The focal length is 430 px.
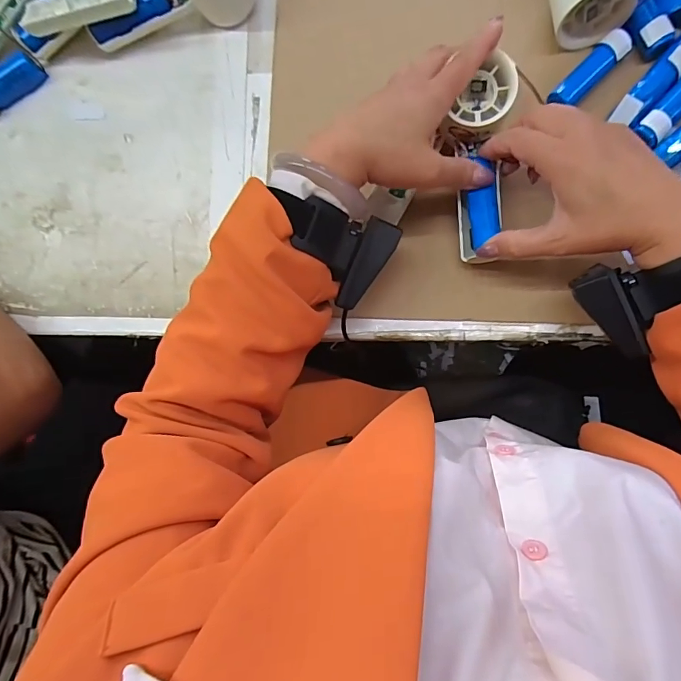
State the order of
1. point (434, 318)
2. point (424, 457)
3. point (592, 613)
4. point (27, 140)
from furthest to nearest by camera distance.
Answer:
point (27, 140) > point (434, 318) > point (424, 457) > point (592, 613)

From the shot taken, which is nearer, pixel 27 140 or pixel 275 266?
pixel 275 266

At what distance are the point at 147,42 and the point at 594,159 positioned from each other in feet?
1.35

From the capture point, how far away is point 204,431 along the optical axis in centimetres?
27.3

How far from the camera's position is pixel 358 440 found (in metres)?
0.26

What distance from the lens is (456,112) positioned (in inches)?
13.08

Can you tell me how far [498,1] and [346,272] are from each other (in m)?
0.29

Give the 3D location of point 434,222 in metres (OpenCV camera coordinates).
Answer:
(0.081, -0.099, 0.369)

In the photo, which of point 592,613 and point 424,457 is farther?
point 424,457

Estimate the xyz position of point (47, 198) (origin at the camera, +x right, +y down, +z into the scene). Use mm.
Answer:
(-270, -130, 443)

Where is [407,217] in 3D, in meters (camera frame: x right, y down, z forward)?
(0.059, -0.104, 0.372)

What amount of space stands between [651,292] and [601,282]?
31 mm

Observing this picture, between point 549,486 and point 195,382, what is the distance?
212mm

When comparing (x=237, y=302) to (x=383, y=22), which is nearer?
(x=237, y=302)

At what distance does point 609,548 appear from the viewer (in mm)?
175

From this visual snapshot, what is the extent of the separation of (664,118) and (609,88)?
60 millimetres

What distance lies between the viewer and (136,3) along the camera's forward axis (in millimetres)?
405

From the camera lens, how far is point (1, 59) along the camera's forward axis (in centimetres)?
44.7

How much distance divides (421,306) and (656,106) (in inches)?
9.51

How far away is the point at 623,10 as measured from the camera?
33.2 centimetres

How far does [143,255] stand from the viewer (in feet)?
1.37

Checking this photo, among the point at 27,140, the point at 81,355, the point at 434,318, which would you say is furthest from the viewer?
the point at 81,355

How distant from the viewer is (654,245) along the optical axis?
26.0cm
